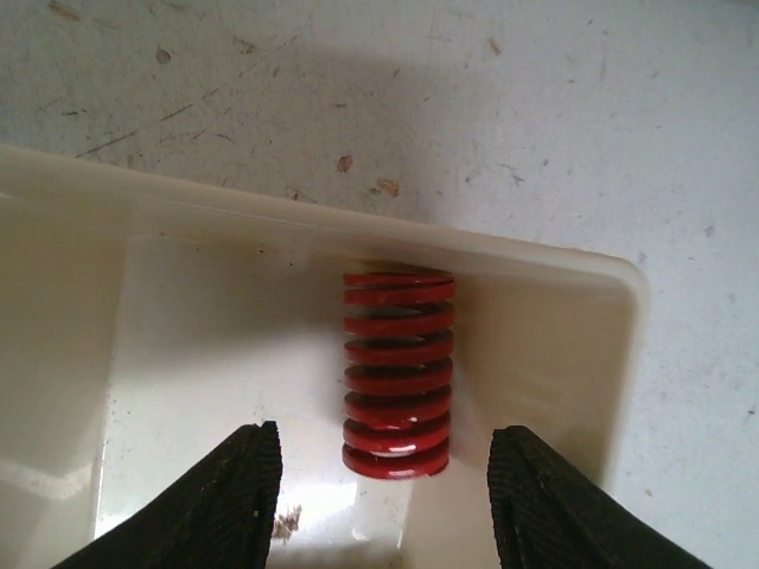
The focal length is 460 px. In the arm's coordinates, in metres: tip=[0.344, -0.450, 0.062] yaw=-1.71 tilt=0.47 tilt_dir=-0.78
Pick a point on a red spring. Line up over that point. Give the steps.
Red spring: at (396, 429)
Going straight down, the gripper lands at: (367, 420)
Error right in the picture ≈ 0.007 m
Error up in the picture ≈ -0.003 m
Picture right, in the arm's axes = (cos(yaw), sin(yaw)) = (cos(-1.71), sin(-1.71)) = (-0.139, -0.990)
Picture up, in the arm's axes = (-sin(yaw), cos(yaw)) = (0.990, -0.139)
Move = error right × picture right + error up × picture up = 0.007 × (-0.139, -0.990) + (-0.003) × (0.990, -0.139) = (-0.004, -0.007) m
Target = tip + move = (0.344, -0.450) + (-0.004, -0.007) = (0.340, -0.457) m
Distance to move = √((-0.004)² + (-0.007)²) = 0.008 m
Lined up already (within 0.02 m)? 0.008 < 0.02, so yes
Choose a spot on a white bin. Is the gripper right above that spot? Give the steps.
White bin: at (172, 307)
Going straight down, the gripper lands at: (367, 420)
Error right in the picture ≈ -0.047 m
Error up in the picture ≈ 0.028 m
Picture right, in the arm's axes = (cos(yaw), sin(yaw)) = (cos(-1.71), sin(-1.71)) = (-0.139, -0.990)
Picture up, in the arm's axes = (-sin(yaw), cos(yaw)) = (0.990, -0.139)
Move = error right × picture right + error up × picture up = -0.047 × (-0.139, -0.990) + 0.028 × (0.990, -0.139) = (0.034, 0.043) m
Target = tip + move = (0.344, -0.450) + (0.034, 0.043) = (0.378, -0.407) m
Distance to move = √(0.034² + 0.043²) = 0.055 m
Lined up (within 0.02 m)? 0.055 ≥ 0.02, so no
